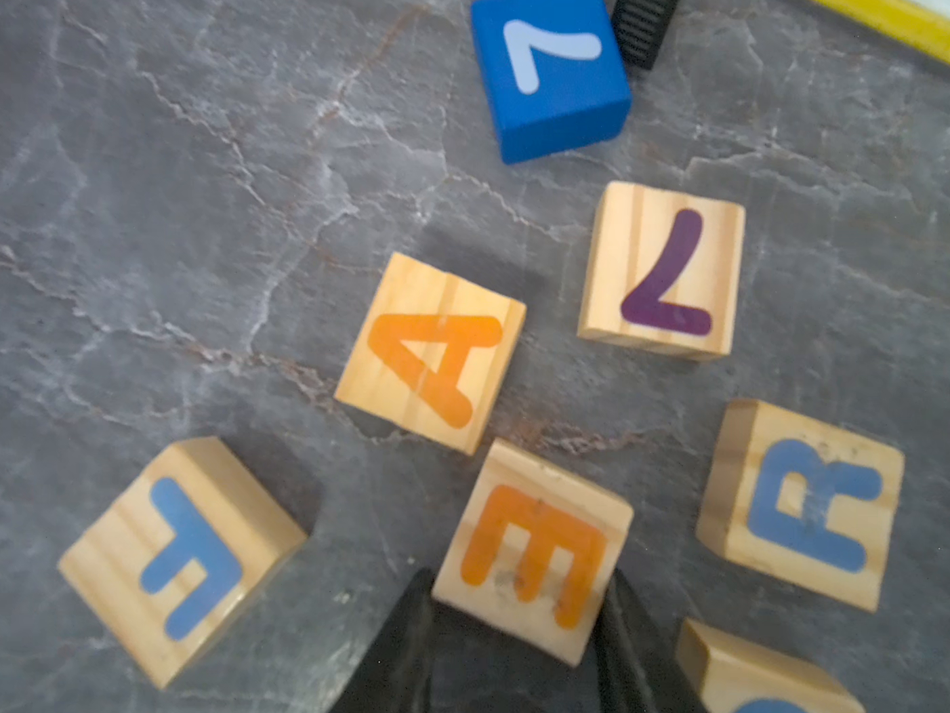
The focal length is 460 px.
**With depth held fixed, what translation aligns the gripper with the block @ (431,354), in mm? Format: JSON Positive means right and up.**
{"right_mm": -16, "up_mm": 46}

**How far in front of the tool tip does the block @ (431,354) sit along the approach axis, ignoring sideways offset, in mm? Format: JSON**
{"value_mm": 16}

